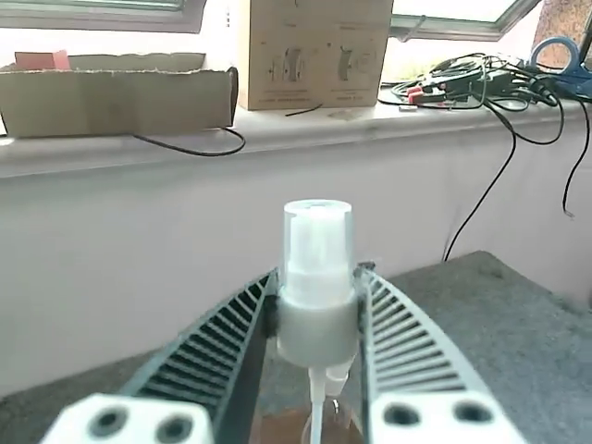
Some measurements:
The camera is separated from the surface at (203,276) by 506 millimetres.
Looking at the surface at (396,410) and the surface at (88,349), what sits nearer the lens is the surface at (396,410).
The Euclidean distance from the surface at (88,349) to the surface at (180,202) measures 193 millimetres.
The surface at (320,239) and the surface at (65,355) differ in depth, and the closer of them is the surface at (320,239).
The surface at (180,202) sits 457 millimetres from the camera.
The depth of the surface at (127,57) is 438 millimetres.
